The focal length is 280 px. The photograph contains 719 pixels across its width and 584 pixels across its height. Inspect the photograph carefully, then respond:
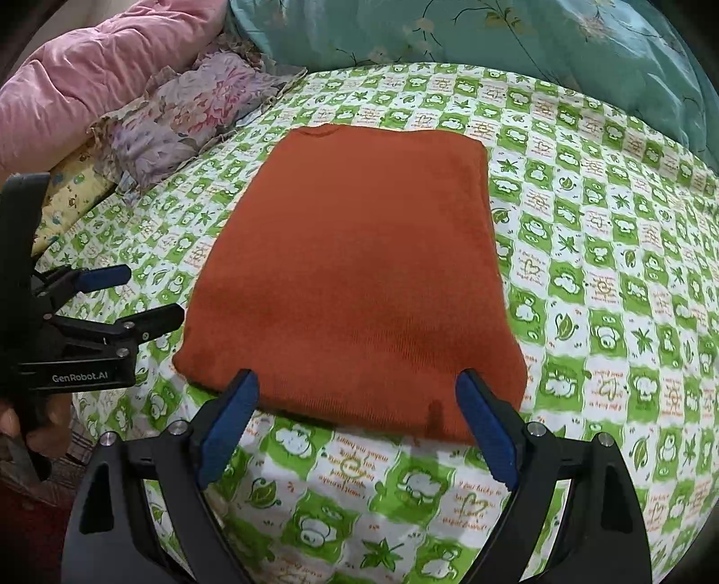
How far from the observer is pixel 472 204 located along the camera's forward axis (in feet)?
0.620

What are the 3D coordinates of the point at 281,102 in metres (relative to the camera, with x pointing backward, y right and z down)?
(-0.418, -0.141, -0.372)

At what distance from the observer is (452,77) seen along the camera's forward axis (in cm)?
30.5

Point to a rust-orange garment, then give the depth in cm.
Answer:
(359, 269), 17.7 cm

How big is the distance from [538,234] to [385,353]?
196 millimetres

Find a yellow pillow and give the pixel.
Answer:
[72, 189]

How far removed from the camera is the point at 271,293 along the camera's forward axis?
0.181m

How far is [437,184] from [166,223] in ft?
1.179

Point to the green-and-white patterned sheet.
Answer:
(606, 314)

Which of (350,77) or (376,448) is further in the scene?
(350,77)

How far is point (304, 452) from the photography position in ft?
0.506

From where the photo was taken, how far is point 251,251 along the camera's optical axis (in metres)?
0.199

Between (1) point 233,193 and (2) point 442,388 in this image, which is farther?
(1) point 233,193

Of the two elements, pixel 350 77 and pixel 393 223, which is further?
pixel 350 77

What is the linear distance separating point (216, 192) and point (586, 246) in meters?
0.456

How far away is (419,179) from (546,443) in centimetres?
21.0

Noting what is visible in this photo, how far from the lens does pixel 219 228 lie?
0.289 m

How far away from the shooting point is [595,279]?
18.2 cm

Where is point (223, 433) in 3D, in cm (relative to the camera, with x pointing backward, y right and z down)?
(-7.9, -4.5, 4.6)

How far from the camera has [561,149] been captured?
248mm
